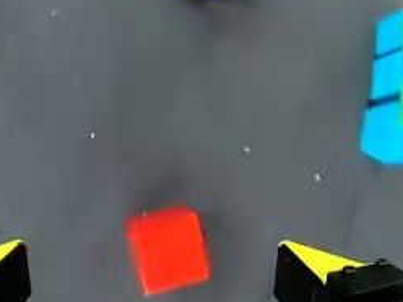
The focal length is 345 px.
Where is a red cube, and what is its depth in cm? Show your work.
Location: (166, 248)
Opposite edges: (132, 257), (205, 242)
Span in pixels = sqrt((205 - 132)^2 + (257 - 242)^2) = 75 px
Physical span: about 3.1 cm
Depth = focal length * physical span / span in pixels = 345 * 3.1 / 75 = 14.3 cm
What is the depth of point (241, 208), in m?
0.176
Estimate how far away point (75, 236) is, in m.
0.159
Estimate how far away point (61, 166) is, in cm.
16.2
